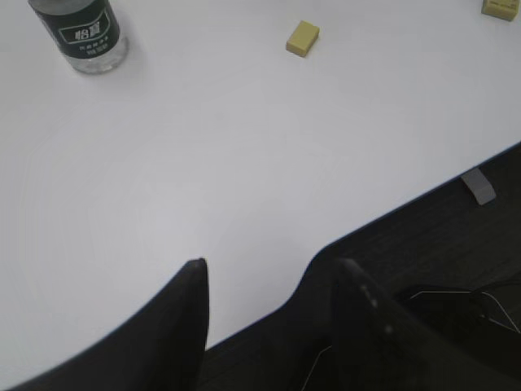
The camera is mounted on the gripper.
If you trim the photo inward from its left edge, which gets cut off first, the bottle seen at (82, 26) or the yellow eraser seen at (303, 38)? Format: JSON
Answer:
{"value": "the bottle"}
Sweeping your eyes across the image from left to right, which do you reach first, the yellow eraser or the bottle seen at (82, 26)? Format: JSON
Answer:
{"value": "the bottle"}
